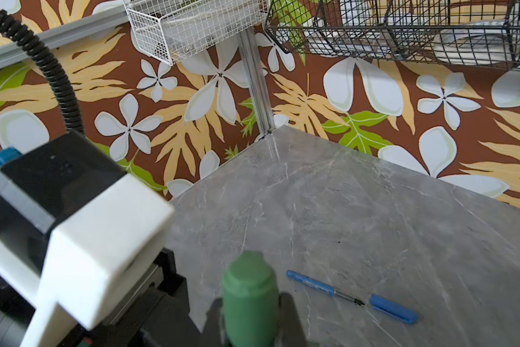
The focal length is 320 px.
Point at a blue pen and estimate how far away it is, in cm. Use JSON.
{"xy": [294, 275], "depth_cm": 50.4}
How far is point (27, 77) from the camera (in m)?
0.589
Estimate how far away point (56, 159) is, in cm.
9.7
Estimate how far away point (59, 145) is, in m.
0.101
